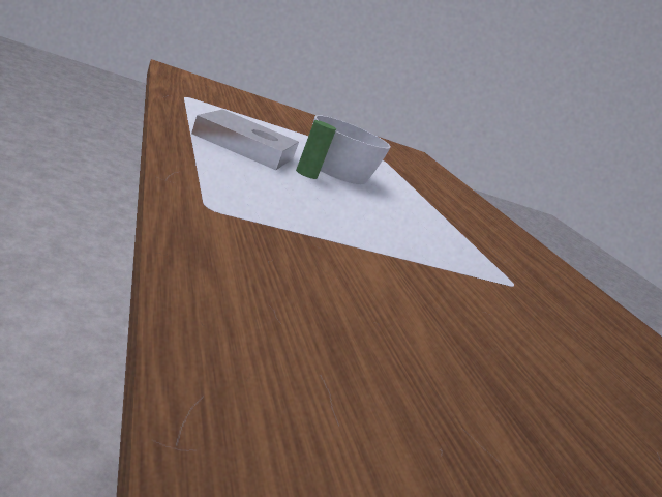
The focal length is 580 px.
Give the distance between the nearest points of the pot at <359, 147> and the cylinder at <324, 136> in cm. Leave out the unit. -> 1.8
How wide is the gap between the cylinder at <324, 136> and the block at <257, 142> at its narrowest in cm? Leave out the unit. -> 1.6
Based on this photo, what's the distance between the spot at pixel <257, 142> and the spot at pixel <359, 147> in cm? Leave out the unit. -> 13.5
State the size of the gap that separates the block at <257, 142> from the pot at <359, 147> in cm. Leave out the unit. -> 1.8
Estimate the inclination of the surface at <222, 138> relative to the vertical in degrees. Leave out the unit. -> 0
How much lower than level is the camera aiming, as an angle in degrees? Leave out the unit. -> 20
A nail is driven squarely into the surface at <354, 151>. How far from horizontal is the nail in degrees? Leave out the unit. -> 9
